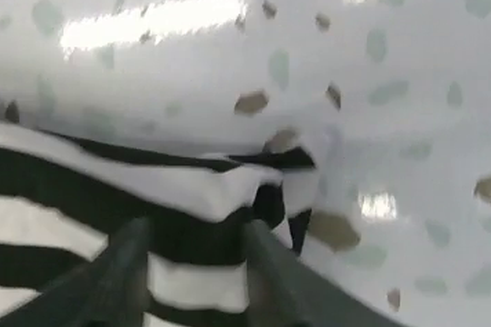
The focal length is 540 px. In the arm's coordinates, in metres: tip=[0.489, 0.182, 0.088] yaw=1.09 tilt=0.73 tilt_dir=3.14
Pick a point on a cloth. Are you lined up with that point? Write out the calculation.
Cloth: at (17, 213)
Spot straight below the gripper: (237, 196)
Gap right in the image ≈ -0.097 m
Gap up in the image ≈ -0.020 m
Image right, in the arm's axes = (cos(yaw), sin(yaw)) = (cos(1.09), sin(1.09)) = (0.462, 0.887)
Image up, in the arm's axes = (-sin(yaw), cos(yaw)) = (-0.887, 0.462)
Move = gap right · image right + gap up · image up = -0.097 · (0.462, 0.887) + (-0.020) · (-0.887, 0.462) = (-0.027, -0.095) m
Goal = tip + move = (0.489, 0.182) + (-0.027, -0.095) = (0.462, 0.087) m
Distance to move = √((-0.027)² + (-0.095)²) = 0.099 m
Lined up (within 0.02 m)? 0.099 ≥ 0.02, so no
